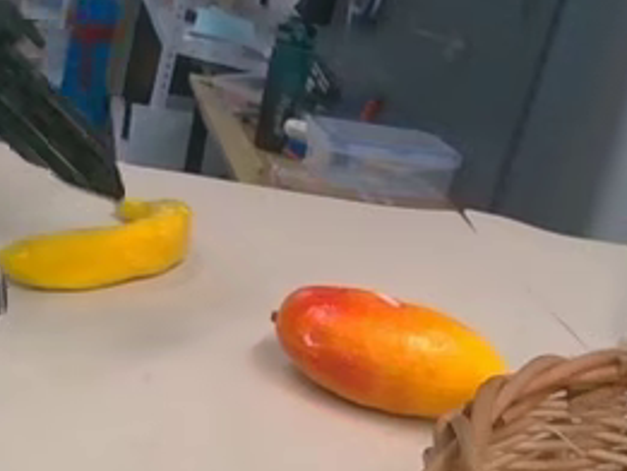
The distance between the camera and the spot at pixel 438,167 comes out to 49 inches.
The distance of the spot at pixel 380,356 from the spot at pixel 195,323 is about 4 inches.
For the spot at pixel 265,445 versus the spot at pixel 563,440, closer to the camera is the spot at pixel 563,440.
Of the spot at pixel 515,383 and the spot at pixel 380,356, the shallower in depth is the spot at pixel 515,383.
